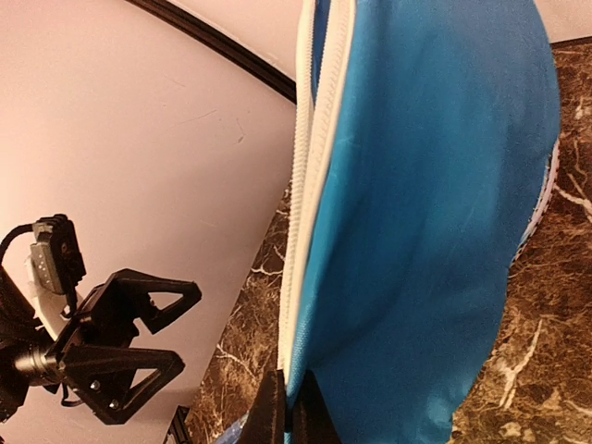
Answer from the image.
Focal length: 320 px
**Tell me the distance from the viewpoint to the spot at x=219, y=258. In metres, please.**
0.597

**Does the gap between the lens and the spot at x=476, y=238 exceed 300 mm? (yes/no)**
no

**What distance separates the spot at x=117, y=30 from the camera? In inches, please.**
18.4

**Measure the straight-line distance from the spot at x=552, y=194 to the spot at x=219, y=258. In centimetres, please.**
53.8

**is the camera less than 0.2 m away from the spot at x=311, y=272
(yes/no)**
yes

